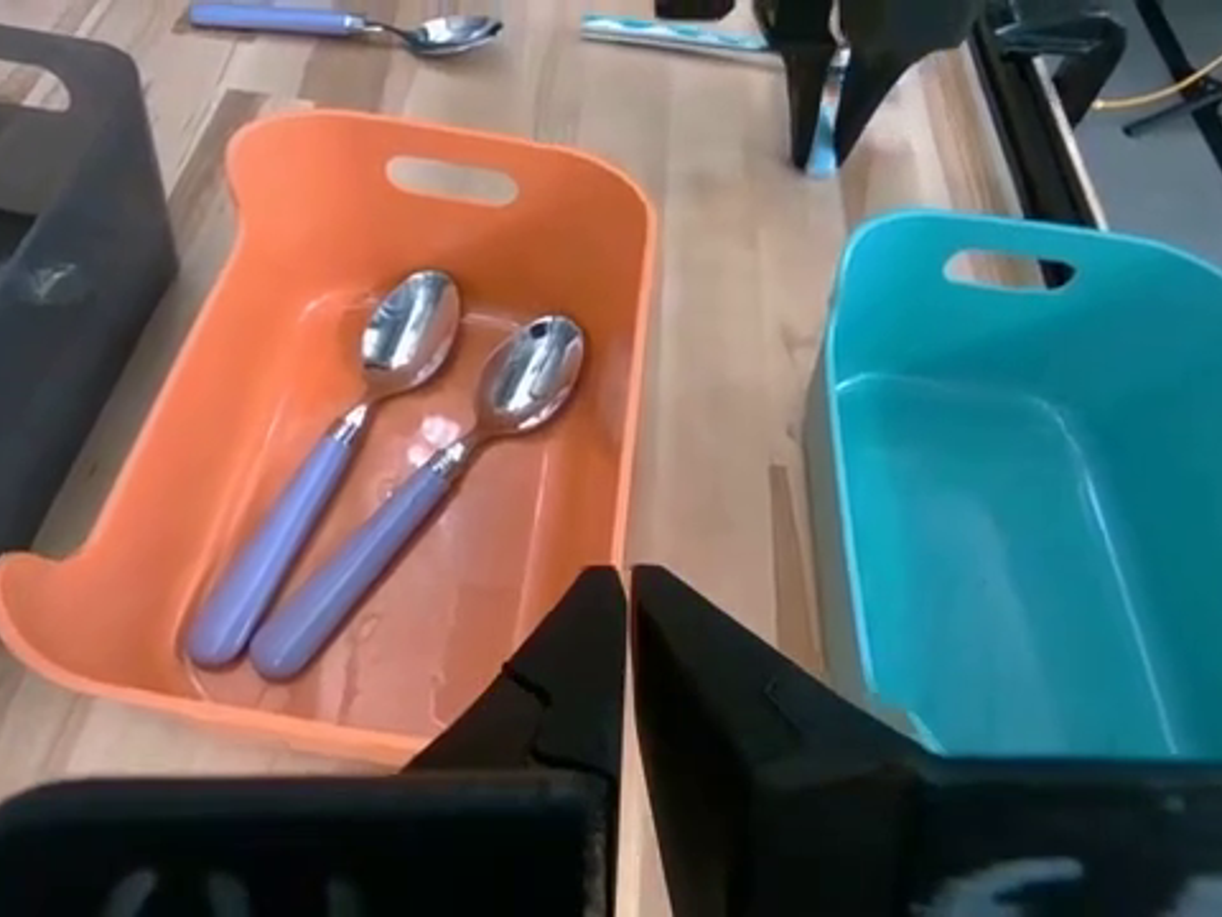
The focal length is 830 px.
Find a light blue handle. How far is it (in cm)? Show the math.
Location: (294, 635)
Edge pixels: (259, 672), (441, 476)
Size in the image = sqrt((441 - 259)**2 + (672 - 476)**2) = 267 px
Real size ~ 8.6 cm
Distance = focal length * real size / size in the image = 830 * 8.6 / 267 = 26.7 cm
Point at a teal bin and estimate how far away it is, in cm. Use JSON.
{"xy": [1080, 457], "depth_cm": 32.7}
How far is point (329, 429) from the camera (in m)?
0.296
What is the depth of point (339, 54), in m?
0.435
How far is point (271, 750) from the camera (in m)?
0.247
